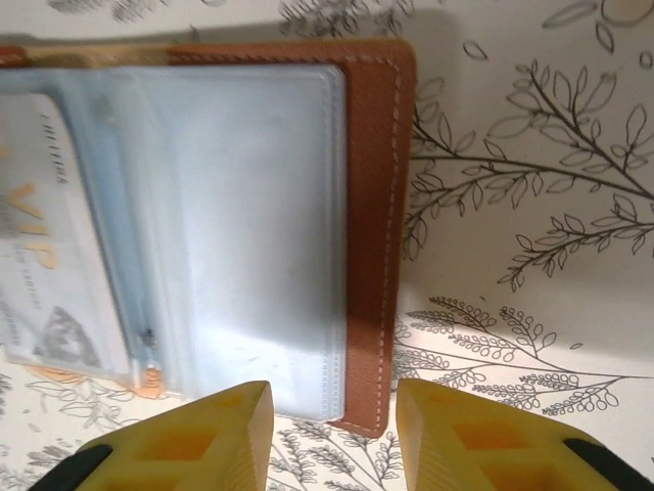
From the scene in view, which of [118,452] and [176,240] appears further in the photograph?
[176,240]

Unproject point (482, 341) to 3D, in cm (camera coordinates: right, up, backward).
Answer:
(4.2, -2.6, -11.0)

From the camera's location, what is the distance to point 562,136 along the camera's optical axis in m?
0.086

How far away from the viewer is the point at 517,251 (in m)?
0.098

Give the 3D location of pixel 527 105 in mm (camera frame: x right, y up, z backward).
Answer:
(43, 30, -85)

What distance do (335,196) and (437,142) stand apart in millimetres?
27

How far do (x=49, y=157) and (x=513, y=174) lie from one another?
4.67 inches

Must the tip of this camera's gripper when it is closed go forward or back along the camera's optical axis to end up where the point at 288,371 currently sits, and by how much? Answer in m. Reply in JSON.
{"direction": "forward", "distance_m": 0.021}

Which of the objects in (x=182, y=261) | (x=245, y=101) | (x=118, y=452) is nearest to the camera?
(x=118, y=452)

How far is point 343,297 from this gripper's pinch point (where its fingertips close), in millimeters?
24

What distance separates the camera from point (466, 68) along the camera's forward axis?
0.085m

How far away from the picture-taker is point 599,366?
0.343 ft

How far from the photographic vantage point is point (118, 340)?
0.127 m

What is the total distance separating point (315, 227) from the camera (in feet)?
0.311

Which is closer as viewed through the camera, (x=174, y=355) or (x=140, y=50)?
(x=140, y=50)

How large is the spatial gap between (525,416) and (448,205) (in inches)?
1.93

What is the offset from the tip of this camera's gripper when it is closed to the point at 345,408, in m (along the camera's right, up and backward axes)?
(0.003, -0.012, -0.023)

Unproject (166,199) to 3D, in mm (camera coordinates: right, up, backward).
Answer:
(-42, 12, -103)

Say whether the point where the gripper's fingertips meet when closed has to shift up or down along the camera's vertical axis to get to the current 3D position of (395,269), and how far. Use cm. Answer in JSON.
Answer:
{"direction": "up", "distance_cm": 3.0}

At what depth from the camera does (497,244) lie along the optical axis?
98 millimetres

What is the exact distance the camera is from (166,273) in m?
0.112

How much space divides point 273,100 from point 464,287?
6.6cm

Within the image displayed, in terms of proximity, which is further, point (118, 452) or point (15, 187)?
point (15, 187)

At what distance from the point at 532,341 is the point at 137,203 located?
0.112 m

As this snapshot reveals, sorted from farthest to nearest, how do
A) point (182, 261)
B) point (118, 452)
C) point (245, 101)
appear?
1. point (182, 261)
2. point (245, 101)
3. point (118, 452)

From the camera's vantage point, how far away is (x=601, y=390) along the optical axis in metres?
0.107
